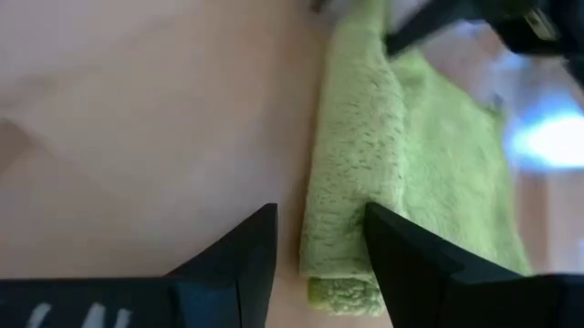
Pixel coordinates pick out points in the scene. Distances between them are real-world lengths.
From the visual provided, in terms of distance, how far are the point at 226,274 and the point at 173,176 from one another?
0.172ft

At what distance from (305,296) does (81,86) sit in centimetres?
10.4

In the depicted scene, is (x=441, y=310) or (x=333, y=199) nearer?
(x=441, y=310)

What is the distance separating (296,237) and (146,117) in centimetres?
6.9

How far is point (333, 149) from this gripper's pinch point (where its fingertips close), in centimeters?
2.7

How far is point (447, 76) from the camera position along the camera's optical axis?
208mm

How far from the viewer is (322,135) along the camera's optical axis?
125 mm

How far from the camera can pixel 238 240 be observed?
0.245ft

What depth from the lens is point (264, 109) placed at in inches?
4.98

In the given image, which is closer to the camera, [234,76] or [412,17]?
[234,76]

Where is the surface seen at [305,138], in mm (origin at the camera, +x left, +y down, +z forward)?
(-4, -12, 132)

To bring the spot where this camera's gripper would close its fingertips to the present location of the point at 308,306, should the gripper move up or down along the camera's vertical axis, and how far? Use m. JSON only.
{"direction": "down", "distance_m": 0.033}

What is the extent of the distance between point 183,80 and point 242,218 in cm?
5.7

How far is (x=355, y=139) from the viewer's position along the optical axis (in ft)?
0.392

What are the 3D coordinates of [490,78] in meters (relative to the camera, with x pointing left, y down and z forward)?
(-0.162, -0.072, 0.245)

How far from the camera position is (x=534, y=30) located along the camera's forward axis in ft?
0.494

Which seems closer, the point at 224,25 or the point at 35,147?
the point at 35,147

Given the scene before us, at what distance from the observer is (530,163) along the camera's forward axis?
23.7 cm

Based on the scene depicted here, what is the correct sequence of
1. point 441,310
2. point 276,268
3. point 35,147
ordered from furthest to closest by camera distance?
point 276,268 → point 35,147 → point 441,310

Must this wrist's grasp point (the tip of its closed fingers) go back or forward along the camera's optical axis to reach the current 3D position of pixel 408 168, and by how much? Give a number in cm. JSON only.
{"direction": "forward", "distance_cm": 4.3}

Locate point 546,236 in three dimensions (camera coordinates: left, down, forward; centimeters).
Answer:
(-18.3, 5.2, 21.4)

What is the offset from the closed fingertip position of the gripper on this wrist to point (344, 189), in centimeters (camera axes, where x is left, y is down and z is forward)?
(-0.8, -1.0, 0.2)

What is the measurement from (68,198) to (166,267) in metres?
0.034

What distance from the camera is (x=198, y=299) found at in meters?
0.041

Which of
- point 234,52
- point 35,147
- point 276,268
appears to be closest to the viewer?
point 35,147

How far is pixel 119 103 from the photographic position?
9.9cm
